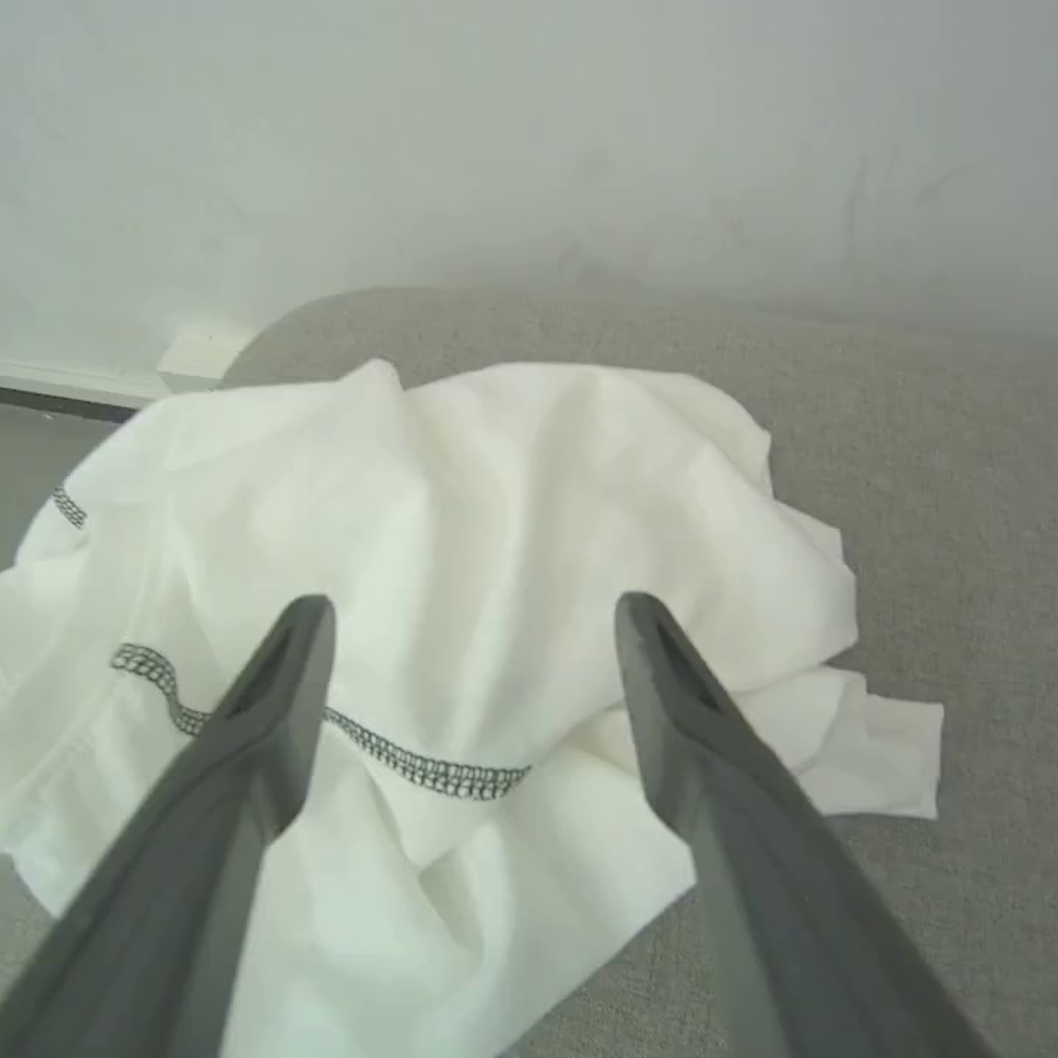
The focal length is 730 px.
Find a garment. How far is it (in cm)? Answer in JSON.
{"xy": [476, 485], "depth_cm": 20.7}
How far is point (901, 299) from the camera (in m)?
0.409
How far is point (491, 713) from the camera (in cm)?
17.4
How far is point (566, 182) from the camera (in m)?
0.418
